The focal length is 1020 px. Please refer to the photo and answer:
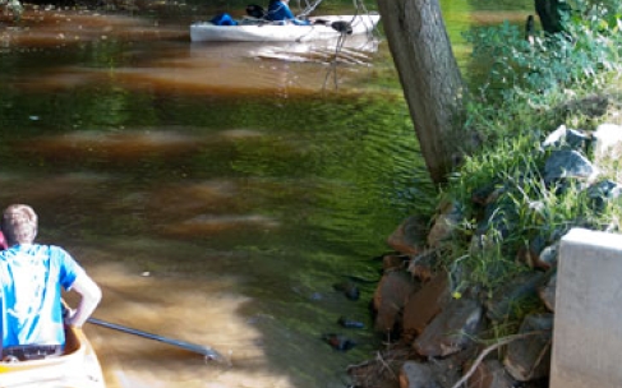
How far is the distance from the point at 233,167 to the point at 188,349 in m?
4.41

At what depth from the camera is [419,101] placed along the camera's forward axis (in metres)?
8.65

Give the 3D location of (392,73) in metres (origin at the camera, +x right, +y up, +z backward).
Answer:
(1.22, 1.81, -15.58)

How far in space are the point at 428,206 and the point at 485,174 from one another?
6.98 feet

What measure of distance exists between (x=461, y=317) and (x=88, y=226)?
401 centimetres

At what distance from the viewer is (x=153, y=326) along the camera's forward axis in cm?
703

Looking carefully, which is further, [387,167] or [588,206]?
[387,167]

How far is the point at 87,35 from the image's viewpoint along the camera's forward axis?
1834 centimetres

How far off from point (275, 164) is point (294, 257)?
9.03 ft

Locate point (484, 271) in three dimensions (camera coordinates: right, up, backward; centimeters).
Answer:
(105, -47, -625)

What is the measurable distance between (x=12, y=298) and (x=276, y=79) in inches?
392

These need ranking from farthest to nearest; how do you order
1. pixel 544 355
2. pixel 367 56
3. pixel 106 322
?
pixel 367 56 → pixel 106 322 → pixel 544 355

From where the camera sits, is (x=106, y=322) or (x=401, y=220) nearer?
(x=106, y=322)

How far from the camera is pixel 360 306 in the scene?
24.4 ft

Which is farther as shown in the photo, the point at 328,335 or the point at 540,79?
the point at 540,79

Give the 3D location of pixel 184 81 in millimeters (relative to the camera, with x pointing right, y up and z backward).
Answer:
(-1847, 1651, -14902)

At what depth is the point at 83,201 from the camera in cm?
951

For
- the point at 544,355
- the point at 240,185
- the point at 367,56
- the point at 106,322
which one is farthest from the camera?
the point at 367,56

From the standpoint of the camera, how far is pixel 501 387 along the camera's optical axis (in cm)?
574

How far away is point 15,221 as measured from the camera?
557cm

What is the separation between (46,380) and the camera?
218 inches

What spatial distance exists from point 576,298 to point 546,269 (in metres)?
0.79

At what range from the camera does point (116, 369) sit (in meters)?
6.43
